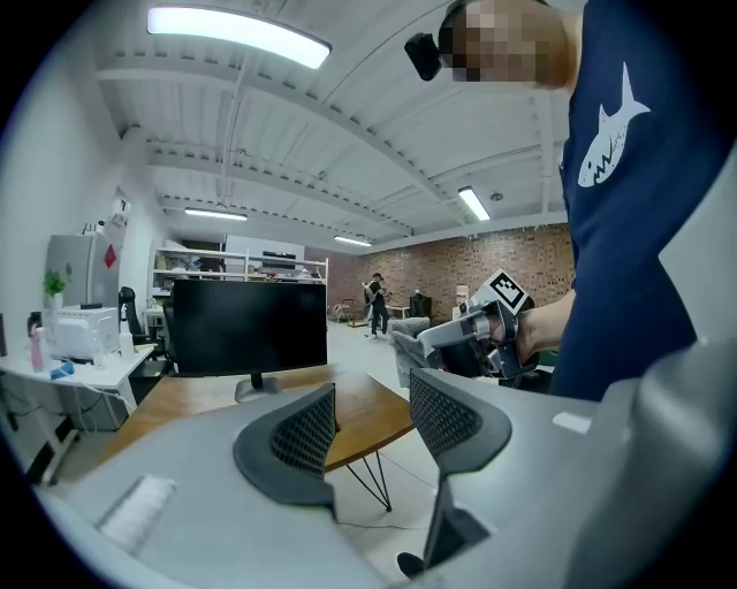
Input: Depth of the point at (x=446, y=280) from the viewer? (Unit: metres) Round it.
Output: 3.89
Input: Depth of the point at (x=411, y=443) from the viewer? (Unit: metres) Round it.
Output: 1.07
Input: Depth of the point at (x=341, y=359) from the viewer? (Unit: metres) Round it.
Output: 2.75
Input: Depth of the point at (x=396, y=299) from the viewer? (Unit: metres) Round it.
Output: 4.93
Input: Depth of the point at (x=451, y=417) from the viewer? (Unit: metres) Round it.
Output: 0.06
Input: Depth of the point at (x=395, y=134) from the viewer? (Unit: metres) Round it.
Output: 1.56
